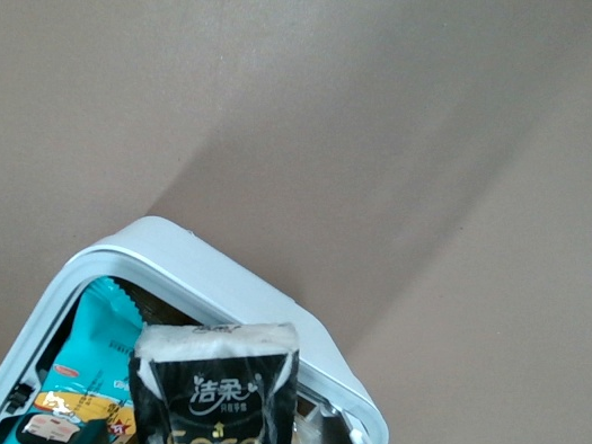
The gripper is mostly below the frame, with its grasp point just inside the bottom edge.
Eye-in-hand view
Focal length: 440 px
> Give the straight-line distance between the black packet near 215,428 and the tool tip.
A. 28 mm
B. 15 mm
A.
